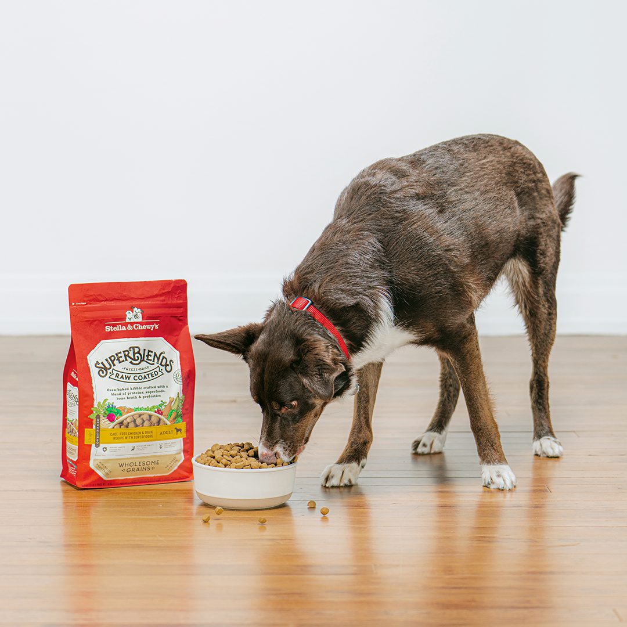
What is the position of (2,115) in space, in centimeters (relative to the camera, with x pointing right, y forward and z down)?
(-212, 582, -135)

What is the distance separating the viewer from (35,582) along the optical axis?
6.19ft

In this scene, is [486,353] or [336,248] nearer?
[336,248]

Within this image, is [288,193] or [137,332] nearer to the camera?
[137,332]

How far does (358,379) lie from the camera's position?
2.80 metres

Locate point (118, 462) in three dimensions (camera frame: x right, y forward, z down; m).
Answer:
(-0.60, 2.60, 0.46)

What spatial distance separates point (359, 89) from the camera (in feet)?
19.0

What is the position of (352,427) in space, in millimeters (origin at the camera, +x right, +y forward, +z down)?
(129, 2816, 377)

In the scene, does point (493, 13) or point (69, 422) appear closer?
point (69, 422)

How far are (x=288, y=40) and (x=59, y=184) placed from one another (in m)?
1.84

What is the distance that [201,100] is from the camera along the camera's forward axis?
5.80 m

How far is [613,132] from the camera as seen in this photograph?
5.79m

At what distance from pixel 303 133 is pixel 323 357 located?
3833 mm

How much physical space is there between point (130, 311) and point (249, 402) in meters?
1.36

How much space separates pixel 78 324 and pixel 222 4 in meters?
3.81

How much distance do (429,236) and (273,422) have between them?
29.5 inches

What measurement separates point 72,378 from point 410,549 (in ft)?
3.81

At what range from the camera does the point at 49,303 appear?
5832 mm

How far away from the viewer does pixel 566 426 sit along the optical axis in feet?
11.2

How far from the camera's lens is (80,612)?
5.69ft

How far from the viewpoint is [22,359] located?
4852 mm
